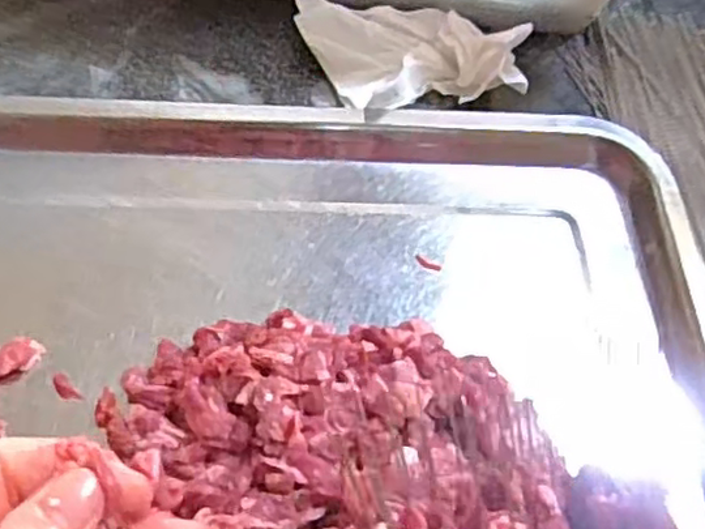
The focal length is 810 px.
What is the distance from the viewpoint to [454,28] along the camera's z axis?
45.2 cm

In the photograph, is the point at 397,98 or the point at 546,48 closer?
the point at 397,98

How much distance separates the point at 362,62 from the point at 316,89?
29mm

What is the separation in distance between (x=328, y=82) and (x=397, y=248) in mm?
106

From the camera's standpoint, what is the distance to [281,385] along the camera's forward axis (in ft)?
1.013

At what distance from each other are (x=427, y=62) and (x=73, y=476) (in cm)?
30.2

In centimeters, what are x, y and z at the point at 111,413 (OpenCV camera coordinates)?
(-9.8, 6.1, 32.1)

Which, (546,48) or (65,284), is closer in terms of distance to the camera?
(65,284)

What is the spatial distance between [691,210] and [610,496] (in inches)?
8.99

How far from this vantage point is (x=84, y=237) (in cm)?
36.4

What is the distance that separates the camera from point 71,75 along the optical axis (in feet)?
1.354

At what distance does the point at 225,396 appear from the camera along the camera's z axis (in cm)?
32.1

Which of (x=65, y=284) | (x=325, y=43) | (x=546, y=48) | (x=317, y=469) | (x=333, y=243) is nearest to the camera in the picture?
(x=317, y=469)

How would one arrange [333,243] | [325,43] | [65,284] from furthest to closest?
[325,43], [333,243], [65,284]

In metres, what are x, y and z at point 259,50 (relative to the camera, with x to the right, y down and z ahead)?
(-0.052, -0.119, 0.446)

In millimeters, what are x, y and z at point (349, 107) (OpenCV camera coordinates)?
(-3, -81, 420)

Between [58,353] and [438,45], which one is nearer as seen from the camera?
[58,353]

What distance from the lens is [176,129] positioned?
38.8 centimetres

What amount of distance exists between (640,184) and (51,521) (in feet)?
1.061

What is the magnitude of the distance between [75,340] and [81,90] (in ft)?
0.467

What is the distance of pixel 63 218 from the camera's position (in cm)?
36.5

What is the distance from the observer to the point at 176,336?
349 mm

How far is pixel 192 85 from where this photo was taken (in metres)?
0.422
